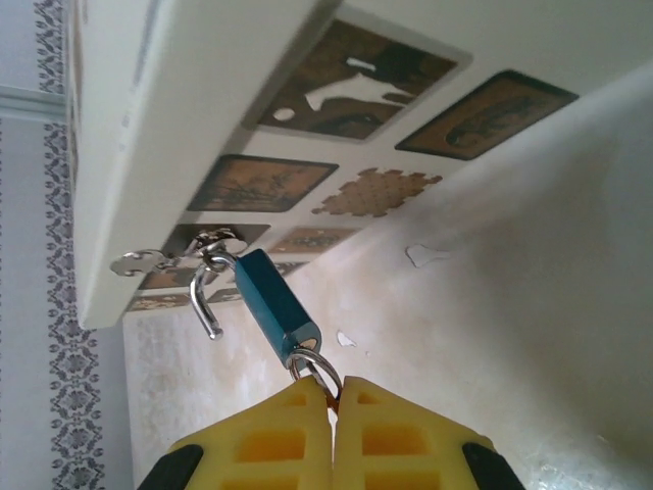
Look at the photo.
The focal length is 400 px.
Am I right that the point at column 277, row 249 is closer to the camera than the key near column 307, row 359, or not? Write 1 for yes and 0 for no. 0
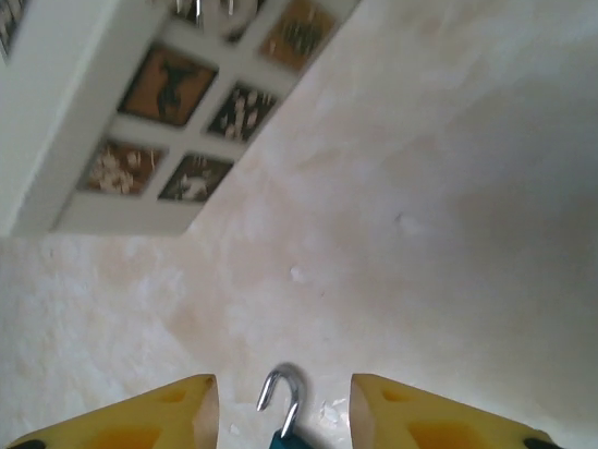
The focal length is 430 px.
Am I right that the point at column 206, row 360 is closer to the camera than the point at column 395, row 226, or not? Write 1 for yes and 0 for no. 0
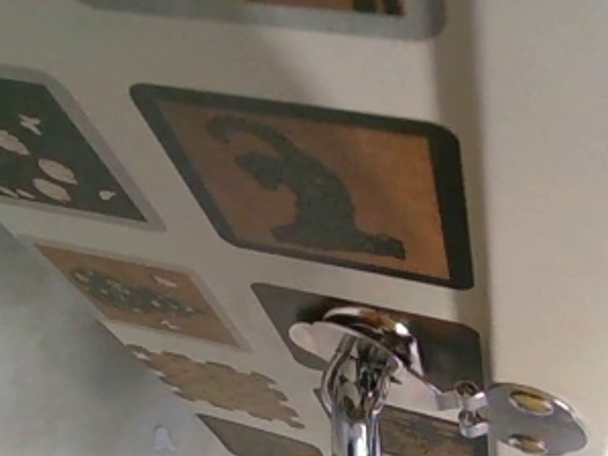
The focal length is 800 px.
Am I right that the metal hasp near column 535, row 418 is closer to the camera than the cream box near column 606, row 25, or not? Write 1 for yes and 0 for no. 0
